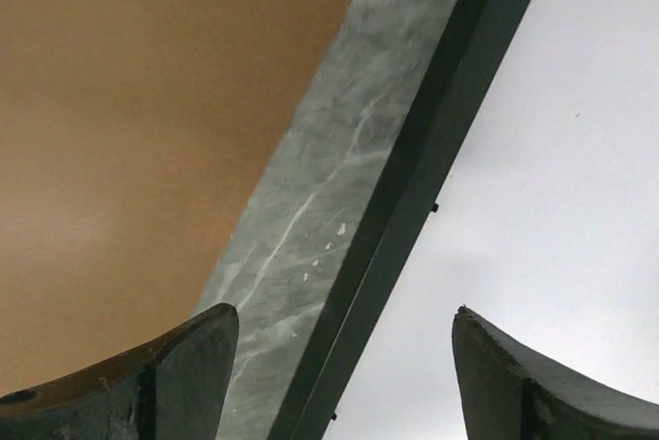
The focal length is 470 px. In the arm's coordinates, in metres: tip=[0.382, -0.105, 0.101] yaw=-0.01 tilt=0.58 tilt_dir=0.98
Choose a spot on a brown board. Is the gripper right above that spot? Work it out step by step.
Brown board: pixel (101, 107)
Spot straight below the gripper: (290, 228)
Offset right in the picture ≈ -0.071 m
Offset up in the picture ≈ 0.057 m
Picture right, in the arm's axes = (cos(yaw), sin(yaw)) = (cos(-0.01), sin(-0.01)) = (1.000, -0.010)
Picture up, in the arm's axes = (-sin(yaw), cos(yaw)) = (0.010, 1.000)
Move = offset right × picture right + offset up × picture up = -0.071 × (1.000, -0.010) + 0.057 × (0.010, 1.000) = (-0.070, 0.058) m
Goal = tip + move = (0.382, -0.105) + (-0.070, 0.058) = (0.312, -0.047) m
Length of the move = √((-0.070)² + 0.058²) = 0.091 m
Lined up (within 0.02 m)? 0.091 ≥ 0.02, so no
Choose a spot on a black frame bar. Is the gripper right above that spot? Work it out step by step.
Black frame bar: pixel (485, 18)
Spot straight below the gripper: (290, 228)
Offset right in the picture ≈ 0.077 m
Offset up in the picture ≈ 0.090 m
Picture right, in the arm's axes = (cos(yaw), sin(yaw)) = (cos(-0.01), sin(-0.01)) = (1.000, -0.010)
Picture up, in the arm's axes = (-sin(yaw), cos(yaw)) = (0.010, 1.000)
Move = offset right × picture right + offset up × picture up = 0.077 × (1.000, -0.010) + 0.090 × (0.010, 1.000) = (0.078, 0.089) m
Goal = tip + move = (0.382, -0.105) + (0.078, 0.089) = (0.460, -0.016) m
Length of the move = √(0.078² + 0.089²) = 0.118 m
Lined up (within 0.02 m)? 0.118 ≥ 0.02, so no
